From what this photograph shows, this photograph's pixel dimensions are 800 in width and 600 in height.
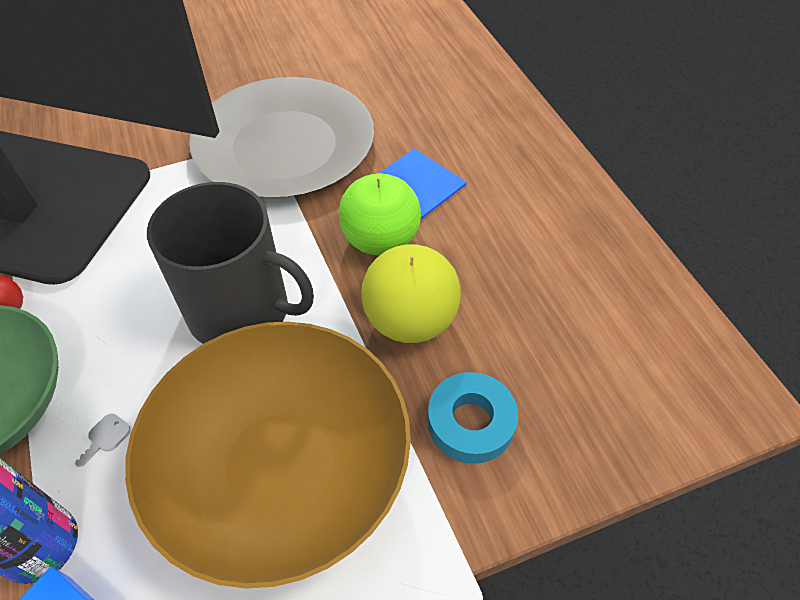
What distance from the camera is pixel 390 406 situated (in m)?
0.479

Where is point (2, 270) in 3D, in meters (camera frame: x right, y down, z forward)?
(-0.366, -0.027, 0.592)

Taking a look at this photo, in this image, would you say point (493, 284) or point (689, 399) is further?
point (493, 284)

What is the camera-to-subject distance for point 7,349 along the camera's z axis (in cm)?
53.4

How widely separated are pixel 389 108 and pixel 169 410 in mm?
434

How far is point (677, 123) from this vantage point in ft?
6.083

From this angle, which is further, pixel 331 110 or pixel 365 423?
pixel 331 110

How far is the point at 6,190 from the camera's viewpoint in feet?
1.952

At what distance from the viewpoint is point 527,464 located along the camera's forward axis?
491mm

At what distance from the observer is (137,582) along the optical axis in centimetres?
44.0

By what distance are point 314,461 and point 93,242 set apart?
0.312 meters

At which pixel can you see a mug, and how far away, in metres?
(216, 238), 0.561 metres

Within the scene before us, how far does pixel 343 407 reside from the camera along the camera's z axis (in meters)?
0.507

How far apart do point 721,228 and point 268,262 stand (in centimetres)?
145.1

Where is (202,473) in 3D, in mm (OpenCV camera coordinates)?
(-147, 129, 479)

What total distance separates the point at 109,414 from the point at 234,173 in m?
0.277

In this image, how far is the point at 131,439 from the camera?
44.9 cm
